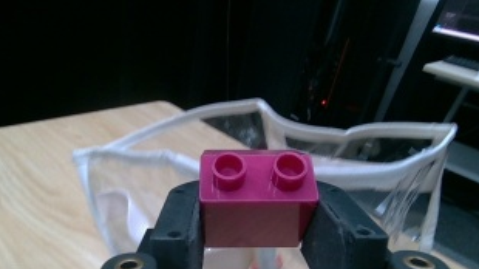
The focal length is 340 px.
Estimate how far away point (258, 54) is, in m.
1.59
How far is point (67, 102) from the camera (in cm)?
139.7
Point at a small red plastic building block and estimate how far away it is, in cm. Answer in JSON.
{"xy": [257, 183], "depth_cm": 9.2}
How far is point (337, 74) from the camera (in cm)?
196.5
